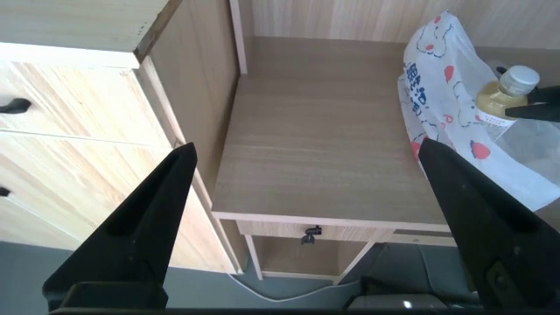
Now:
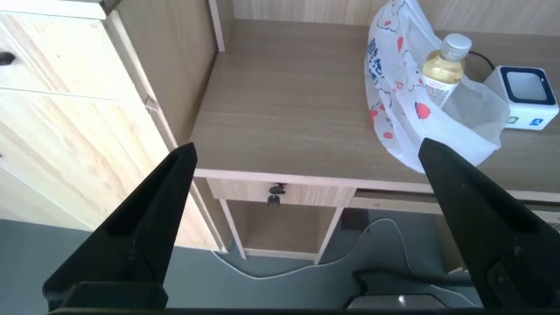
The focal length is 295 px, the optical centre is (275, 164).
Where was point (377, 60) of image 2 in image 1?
[421, 89]
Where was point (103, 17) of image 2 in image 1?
[136, 66]
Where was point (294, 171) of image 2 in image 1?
[331, 214]
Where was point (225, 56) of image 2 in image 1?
[247, 79]
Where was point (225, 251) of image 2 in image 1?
[241, 273]
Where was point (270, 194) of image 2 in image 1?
[305, 234]
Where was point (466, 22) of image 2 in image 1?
[503, 37]
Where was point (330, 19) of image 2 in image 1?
[356, 36]
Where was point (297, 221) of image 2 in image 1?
[316, 241]
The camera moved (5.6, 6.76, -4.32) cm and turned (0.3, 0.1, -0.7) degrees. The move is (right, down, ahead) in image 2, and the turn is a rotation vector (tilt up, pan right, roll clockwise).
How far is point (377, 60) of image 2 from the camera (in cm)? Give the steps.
In image 1: (421, 89)
Lens distortion: small
With the camera's turn undone = (421, 89) rotated by (-0.3, -0.1, 0.7) degrees = (421, 92)
Disparity in x = 421 − 377 = 44 px
Pixels from centre = 421 − 275 = 146 px
Depth = (focal length × move right − pixels from centre × move ahead) ÷ disparity = (295 × 5.6 − 146 × (-4.32)) ÷ 44 = (1652 − (-630.72)) ÷ 44 = 2282.72 ÷ 44 = 51.9 cm
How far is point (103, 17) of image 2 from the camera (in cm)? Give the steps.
In image 1: (136, 66)
Lens distortion: small
With the camera's turn undone = (136, 66) rotated by (-0.3, -0.1, 0.7) degrees = (137, 66)
Disparity in y = 66 − 17 = 49 px
Pixels from centre = 66 − 164 = -98 px
Depth = (focal length × move down − pixels from centre × move ahead) ÷ disparity = (295 × 6.76 − (-98) × (-4.32)) ÷ 49 = (1994.2 − 423.36) ÷ 49 = 1570.84 ÷ 49 = 32.1 cm
